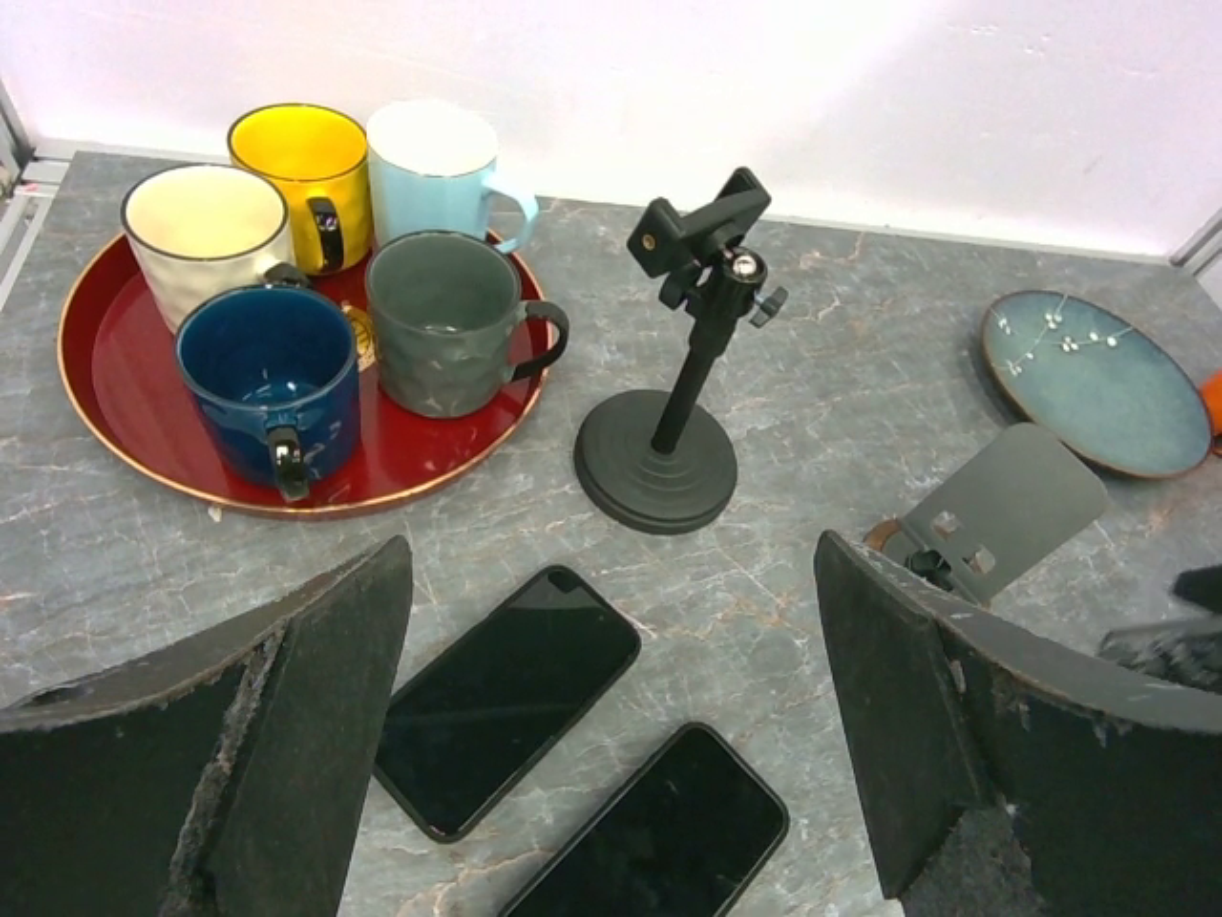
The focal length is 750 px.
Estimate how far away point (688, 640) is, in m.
0.443
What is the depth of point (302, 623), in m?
0.099
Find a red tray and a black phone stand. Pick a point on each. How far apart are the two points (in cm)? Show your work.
Red tray: pixel (128, 396), depth ≈ 45.1 cm
Black phone stand: pixel (655, 463), depth ≈ 48.9 cm
Offset in the image plane ≈ 32.5 cm
Depth offset = 48.9 − 45.1 = 3.8 cm
Straight-line distance = √(offset in the image plane² + depth offset²) = √(32.5² + 3.8²) = 32.7 cm
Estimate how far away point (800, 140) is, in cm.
68.6
